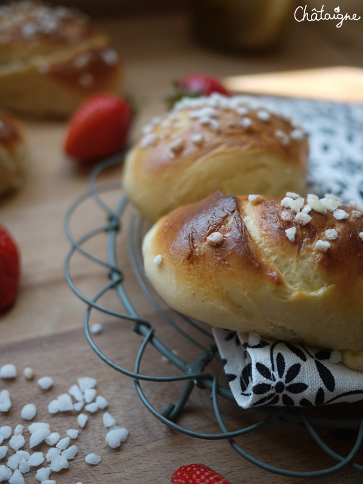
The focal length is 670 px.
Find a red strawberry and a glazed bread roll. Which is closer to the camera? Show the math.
Red strawberry: at (98, 128), depth ≈ 35.7 cm
Glazed bread roll: at (214, 155), depth ≈ 28.2 cm
Compare the depths: 28.2 < 35.7
Answer: glazed bread roll
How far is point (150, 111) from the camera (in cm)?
41.6
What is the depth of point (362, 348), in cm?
24.0
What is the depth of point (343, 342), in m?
0.24
